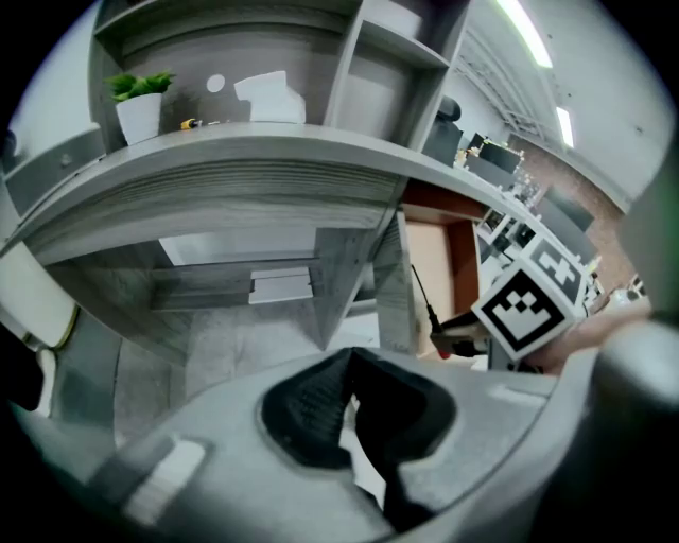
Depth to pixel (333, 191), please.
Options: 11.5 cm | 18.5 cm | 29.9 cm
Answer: 11.5 cm
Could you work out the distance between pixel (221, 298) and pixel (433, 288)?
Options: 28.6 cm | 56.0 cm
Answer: 56.0 cm
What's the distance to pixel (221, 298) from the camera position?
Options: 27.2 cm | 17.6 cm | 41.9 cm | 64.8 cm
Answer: 41.9 cm
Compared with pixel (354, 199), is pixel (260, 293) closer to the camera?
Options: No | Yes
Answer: No
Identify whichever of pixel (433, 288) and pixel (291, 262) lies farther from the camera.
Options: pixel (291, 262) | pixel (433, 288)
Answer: pixel (291, 262)
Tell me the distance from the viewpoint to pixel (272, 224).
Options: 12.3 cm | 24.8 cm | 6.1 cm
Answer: 12.3 cm
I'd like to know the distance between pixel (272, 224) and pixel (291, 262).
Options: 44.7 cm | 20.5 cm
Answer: 44.7 cm
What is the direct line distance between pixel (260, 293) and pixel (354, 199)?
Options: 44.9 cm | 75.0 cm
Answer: 44.9 cm
